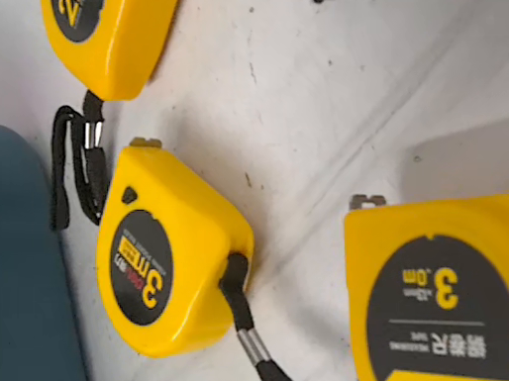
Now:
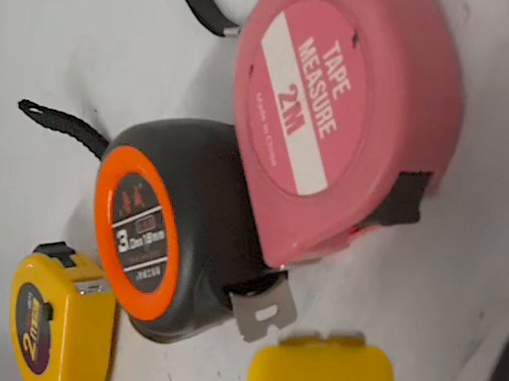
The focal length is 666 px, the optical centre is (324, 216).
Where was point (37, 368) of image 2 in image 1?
[76, 35]
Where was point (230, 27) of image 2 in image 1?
out of view
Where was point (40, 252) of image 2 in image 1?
out of view
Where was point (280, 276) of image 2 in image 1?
out of view
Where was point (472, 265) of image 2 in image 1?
out of view
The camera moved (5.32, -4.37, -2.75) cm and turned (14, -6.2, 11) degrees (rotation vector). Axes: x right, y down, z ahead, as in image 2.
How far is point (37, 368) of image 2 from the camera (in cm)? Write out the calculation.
In image 1: (76, 35)
Lens distortion: small, but non-square pixels can throw off triangulation
Depth: about 27.3 cm
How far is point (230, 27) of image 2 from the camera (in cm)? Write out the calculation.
In image 1: out of view, so can't triangulate
Depth: about 20.1 cm
